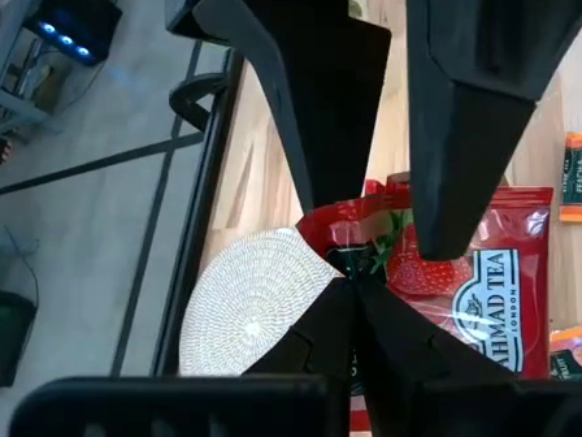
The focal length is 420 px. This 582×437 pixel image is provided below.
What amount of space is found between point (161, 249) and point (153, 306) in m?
0.252

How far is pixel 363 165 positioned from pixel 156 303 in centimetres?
177.8

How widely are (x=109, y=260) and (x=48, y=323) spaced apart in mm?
520

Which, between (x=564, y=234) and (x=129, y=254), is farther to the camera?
(x=129, y=254)

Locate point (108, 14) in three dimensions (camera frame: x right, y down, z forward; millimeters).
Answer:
(-1278, -1430, 3040)

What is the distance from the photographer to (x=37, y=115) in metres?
2.941

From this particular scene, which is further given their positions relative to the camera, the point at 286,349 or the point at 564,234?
the point at 564,234

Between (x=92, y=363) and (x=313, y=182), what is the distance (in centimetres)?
209.2

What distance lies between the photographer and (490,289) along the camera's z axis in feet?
0.345

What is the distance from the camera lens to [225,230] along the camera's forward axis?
469 millimetres

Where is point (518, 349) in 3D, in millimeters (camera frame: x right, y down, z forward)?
(58, 33, 103)

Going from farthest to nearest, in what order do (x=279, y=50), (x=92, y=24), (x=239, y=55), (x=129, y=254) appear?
(x=92, y=24), (x=129, y=254), (x=239, y=55), (x=279, y=50)

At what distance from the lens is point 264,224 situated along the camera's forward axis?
43.6 centimetres

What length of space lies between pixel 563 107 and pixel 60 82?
374.3 cm

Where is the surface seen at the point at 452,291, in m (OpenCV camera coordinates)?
(0.042, 0.019, 0.106)

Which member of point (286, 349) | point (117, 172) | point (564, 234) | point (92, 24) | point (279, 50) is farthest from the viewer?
point (92, 24)

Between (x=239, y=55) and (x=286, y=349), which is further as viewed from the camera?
(x=239, y=55)

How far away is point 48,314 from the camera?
7.443ft

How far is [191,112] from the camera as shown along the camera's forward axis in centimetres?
57.1

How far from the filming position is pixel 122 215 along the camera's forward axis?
7.117ft

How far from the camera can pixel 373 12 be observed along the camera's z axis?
17.58 inches

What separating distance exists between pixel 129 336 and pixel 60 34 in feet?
6.911

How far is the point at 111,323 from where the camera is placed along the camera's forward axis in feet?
6.284
